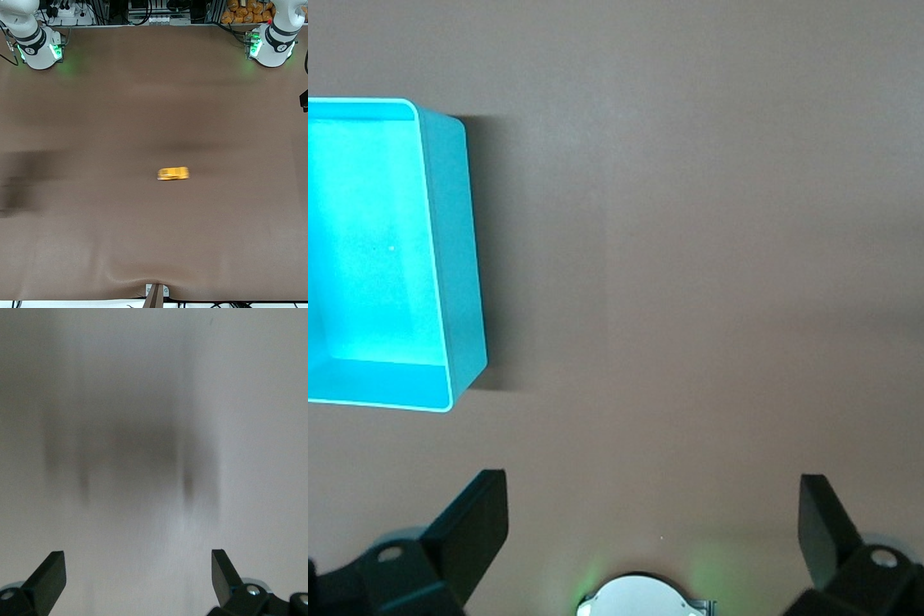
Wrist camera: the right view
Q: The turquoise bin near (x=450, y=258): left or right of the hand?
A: Left.
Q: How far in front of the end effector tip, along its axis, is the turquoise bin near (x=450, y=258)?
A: 370 mm.
